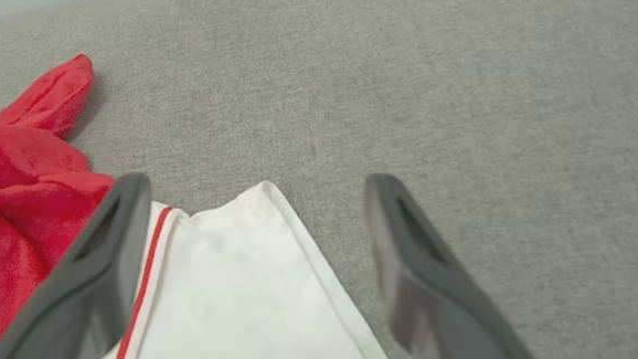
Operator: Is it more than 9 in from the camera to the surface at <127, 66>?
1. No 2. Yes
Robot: 2
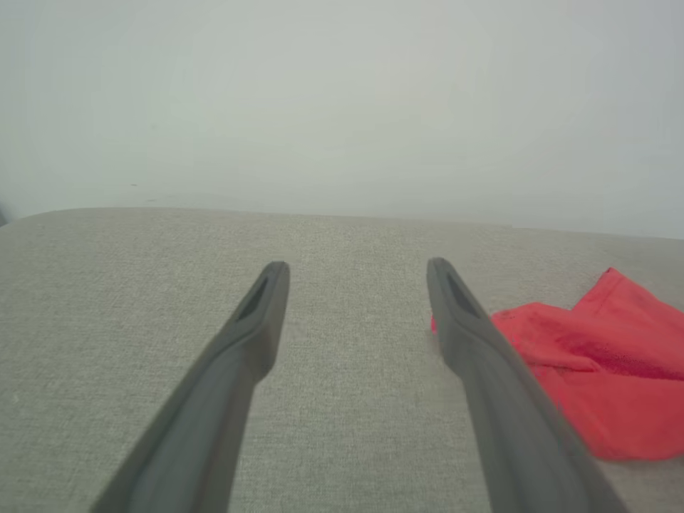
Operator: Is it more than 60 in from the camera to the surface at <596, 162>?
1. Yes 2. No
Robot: 2
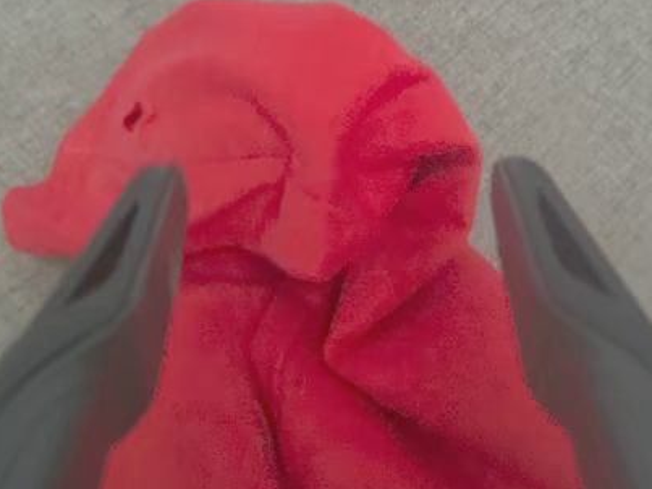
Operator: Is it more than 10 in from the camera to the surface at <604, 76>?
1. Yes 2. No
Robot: 2
